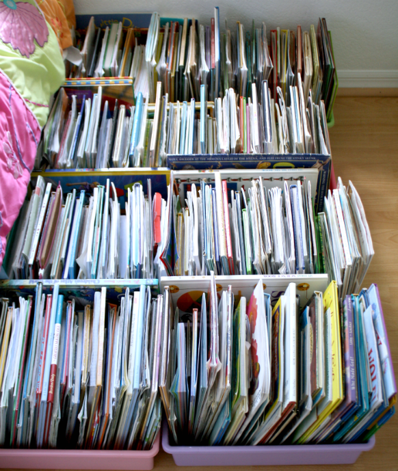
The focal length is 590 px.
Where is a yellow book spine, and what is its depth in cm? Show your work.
Pixel: (336, 359)
Edge pixels: (303, 442), (336, 282)
Size in the image = sqrt((336 - 303)^2 + (442 - 282)^2) = 163 px
Real size: about 25.6 cm
Depth = focal length * real size / size in the image = 590 * 25.6 / 163 = 92.7 cm
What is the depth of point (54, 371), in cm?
95.9
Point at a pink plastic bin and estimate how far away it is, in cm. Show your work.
Pixel: (264, 454)
Edge pixels: (163, 448), (370, 448)
Size in the image = 370 - 163 = 207 px
Real size: about 36.2 cm
Depth = focal length * real size / size in the image = 590 * 36.2 / 207 = 103.2 cm
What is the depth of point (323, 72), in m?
1.352
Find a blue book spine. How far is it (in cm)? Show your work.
Pixel: (76, 237)
Edge pixels: (70, 279), (82, 190)
Size in the image = sqrt((82 - 70)^2 + (279 - 190)^2) = 90 px
Real size: about 16.4 cm
Depth = focal length * real size / size in the image = 590 * 16.4 / 90 = 107.5 cm
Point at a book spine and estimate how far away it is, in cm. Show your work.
Pixel: (55, 349)
Edge pixels: (50, 401), (61, 294)
Size in the image = sqrt((61 - 50)^2 + (401 - 294)^2) = 108 px
Real size: about 17.5 cm
Depth = focal length * real size / size in the image = 590 * 17.5 / 108 = 95.6 cm
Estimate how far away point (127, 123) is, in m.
1.280
